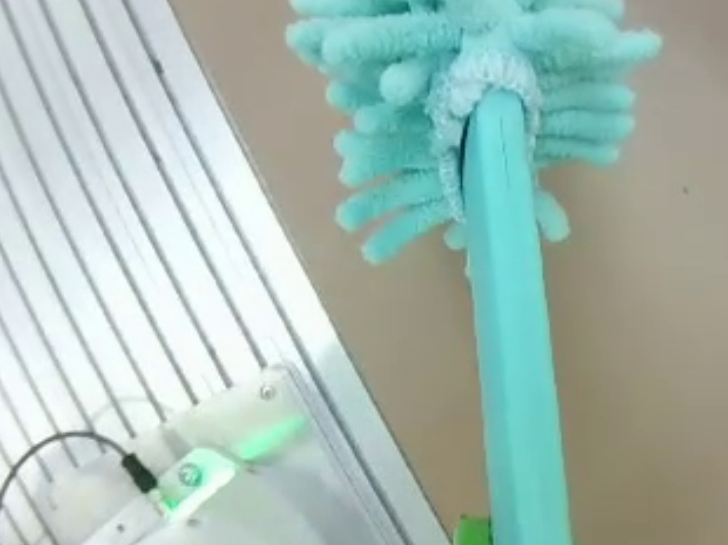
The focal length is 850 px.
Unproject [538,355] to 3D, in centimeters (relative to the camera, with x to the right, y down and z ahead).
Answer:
(2.6, 1.3, 12.6)

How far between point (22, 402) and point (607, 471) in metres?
0.45

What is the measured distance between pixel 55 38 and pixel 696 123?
442 mm

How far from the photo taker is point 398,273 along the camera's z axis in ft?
1.34

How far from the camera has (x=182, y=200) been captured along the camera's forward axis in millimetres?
572

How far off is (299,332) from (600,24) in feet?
1.43

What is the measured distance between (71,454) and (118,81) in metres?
0.28

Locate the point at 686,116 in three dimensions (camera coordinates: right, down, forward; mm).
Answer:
(149, -74, 371)

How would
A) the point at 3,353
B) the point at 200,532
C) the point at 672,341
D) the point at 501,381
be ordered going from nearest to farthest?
the point at 501,381, the point at 672,341, the point at 200,532, the point at 3,353

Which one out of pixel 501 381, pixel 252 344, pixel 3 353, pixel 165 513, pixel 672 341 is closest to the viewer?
pixel 501 381

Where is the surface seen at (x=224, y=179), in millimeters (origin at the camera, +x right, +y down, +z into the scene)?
(-94, -62, 564)

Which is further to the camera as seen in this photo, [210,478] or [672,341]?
[210,478]

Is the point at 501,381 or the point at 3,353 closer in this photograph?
the point at 501,381

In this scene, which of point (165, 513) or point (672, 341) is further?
point (165, 513)

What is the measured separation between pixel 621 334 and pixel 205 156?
307 millimetres

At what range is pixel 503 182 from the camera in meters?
0.14

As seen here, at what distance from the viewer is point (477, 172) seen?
0.14 meters

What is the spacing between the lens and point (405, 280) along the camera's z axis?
40.9cm

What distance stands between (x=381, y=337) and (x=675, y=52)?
196 mm

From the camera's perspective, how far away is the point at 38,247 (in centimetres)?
60.1

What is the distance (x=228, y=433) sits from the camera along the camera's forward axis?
0.58 metres

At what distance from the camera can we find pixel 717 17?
1.187ft

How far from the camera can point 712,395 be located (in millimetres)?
385
